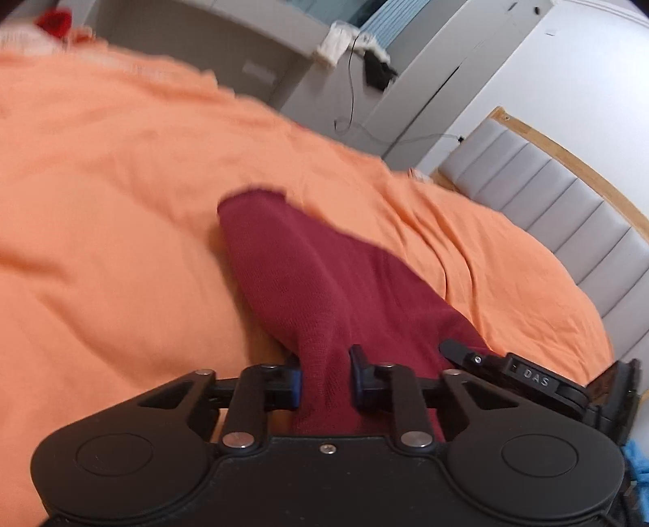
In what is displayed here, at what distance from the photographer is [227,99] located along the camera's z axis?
0.423 meters

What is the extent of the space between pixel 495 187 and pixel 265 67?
159.5cm

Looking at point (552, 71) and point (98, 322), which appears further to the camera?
point (552, 71)

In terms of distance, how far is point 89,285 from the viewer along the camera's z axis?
12.1cm

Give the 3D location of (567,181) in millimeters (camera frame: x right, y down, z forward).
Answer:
(924, -405, 896)

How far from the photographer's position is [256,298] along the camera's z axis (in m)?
0.161

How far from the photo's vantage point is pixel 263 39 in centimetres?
145.0

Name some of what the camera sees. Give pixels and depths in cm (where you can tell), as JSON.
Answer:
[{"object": "orange bedsheet", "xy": [121, 194], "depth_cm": 18.4}, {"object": "grey padded headboard", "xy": [568, 215], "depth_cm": 87.7}, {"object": "dark red knit garment", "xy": [308, 275]}]

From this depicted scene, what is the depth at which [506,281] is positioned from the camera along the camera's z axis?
51.4cm

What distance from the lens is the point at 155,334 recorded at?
137 millimetres

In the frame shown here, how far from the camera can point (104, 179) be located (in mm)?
179

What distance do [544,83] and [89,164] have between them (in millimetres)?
2078

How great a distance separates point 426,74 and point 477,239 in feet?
4.876

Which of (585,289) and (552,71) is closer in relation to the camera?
(585,289)

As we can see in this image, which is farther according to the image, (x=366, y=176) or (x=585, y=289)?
(x=585, y=289)

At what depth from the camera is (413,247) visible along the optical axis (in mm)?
417

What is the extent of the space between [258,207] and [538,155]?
1.337 metres

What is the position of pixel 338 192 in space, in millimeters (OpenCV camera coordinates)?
(7, -134, 435)
